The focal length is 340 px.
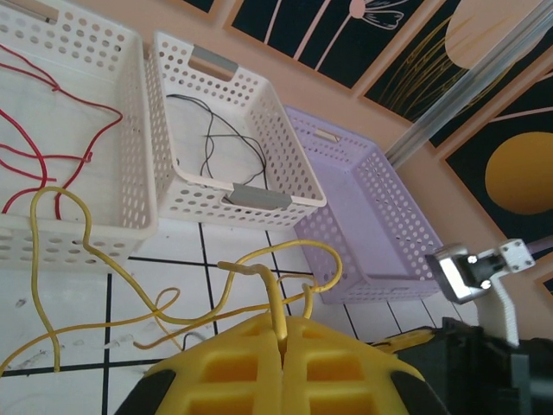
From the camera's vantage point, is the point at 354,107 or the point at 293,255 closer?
the point at 293,255

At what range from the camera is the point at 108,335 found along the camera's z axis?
0.918ft

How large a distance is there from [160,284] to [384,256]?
0.408 metres

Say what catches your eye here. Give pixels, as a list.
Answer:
- yellow cable (275, 301)

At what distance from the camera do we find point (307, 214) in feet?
1.504

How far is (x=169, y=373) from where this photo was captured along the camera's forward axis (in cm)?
6.3

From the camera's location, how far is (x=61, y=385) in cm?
24.2

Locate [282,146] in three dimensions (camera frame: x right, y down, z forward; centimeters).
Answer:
(1.3, -9.8, 53.2)

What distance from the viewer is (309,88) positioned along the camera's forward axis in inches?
28.71

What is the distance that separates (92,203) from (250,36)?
16.70 inches

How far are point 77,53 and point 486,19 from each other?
0.775 metres

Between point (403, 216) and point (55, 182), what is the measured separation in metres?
0.547

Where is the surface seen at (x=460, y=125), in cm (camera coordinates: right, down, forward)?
(46.2, -20.9, 84.6)

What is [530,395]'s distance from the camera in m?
0.201

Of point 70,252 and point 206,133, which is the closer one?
point 70,252

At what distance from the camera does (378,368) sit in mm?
65

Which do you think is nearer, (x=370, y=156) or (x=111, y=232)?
(x=111, y=232)

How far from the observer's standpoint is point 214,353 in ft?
0.235
